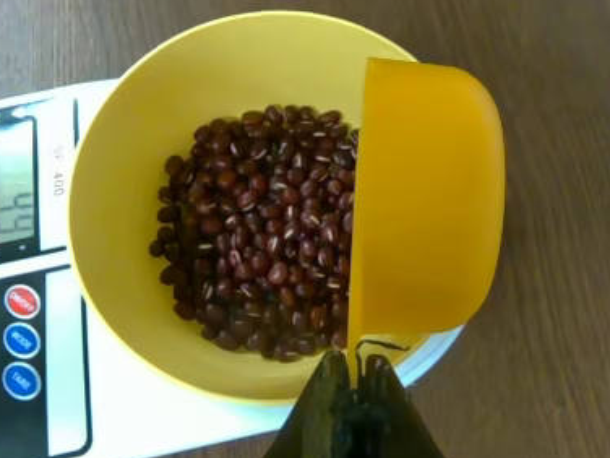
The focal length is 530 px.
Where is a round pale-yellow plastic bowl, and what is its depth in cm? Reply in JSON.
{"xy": [252, 60], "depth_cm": 18.5}
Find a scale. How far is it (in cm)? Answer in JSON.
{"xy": [31, 410], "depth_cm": 18.4}
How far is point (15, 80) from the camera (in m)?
0.249
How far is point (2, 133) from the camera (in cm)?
22.0
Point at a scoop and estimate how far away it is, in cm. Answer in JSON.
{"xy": [432, 150], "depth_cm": 10.7}
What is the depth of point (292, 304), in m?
0.176
